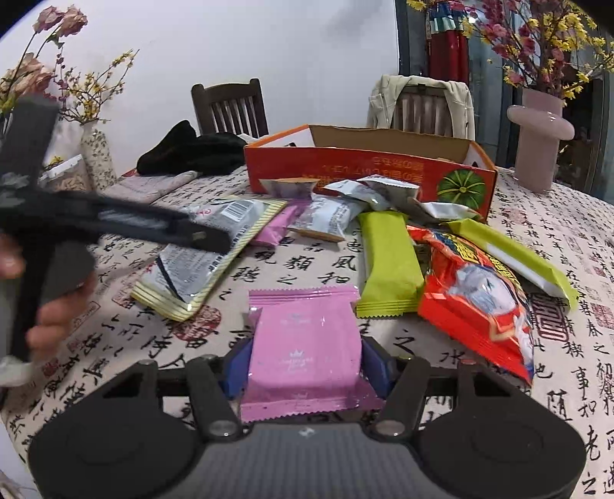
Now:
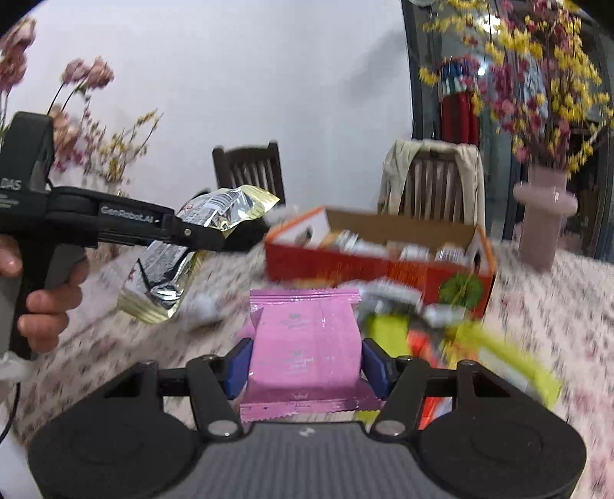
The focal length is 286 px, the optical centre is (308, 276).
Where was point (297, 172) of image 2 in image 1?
[280, 109]
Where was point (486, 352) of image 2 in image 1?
[494, 248]
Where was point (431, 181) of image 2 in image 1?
[420, 115]
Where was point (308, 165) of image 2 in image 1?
[291, 103]
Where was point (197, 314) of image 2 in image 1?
hidden
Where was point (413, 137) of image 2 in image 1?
[400, 74]
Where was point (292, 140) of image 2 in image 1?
[275, 78]
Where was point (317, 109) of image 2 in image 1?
[299, 48]
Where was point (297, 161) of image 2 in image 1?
[279, 98]
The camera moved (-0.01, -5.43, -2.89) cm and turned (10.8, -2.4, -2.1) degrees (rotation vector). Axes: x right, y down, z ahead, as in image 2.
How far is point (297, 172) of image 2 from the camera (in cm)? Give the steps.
Match in image 1: (280, 109)
Lens distortion: too large to triangulate
Estimated depth ≈ 155.1 cm
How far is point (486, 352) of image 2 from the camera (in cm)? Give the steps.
Match in image 1: (494, 248)
Lens distortion: too large to triangulate
Estimated depth ≈ 23.8 cm
